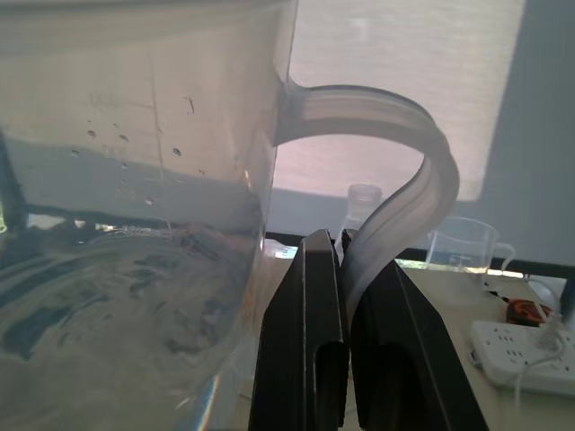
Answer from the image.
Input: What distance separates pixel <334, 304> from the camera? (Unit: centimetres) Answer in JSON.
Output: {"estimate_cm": 6.4}
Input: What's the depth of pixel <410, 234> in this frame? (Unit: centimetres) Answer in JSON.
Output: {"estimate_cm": 7.3}
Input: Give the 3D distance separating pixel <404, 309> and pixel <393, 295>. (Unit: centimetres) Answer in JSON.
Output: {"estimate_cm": 0.3}
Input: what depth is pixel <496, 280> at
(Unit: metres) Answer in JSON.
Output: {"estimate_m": 0.563}
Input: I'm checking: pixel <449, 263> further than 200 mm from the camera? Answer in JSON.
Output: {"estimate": true}
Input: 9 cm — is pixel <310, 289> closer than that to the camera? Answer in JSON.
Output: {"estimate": true}
